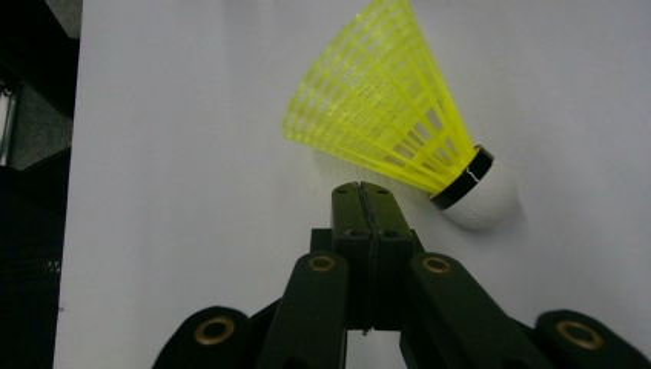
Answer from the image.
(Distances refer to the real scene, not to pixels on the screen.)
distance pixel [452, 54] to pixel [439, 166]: 0.07 m
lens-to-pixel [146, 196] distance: 0.15 m
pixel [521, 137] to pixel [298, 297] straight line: 0.12 m
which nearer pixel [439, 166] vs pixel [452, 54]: Pixel [439, 166]
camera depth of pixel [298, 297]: 0.06 m
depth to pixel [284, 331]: 0.05 m
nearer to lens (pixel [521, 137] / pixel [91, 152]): Pixel [521, 137]
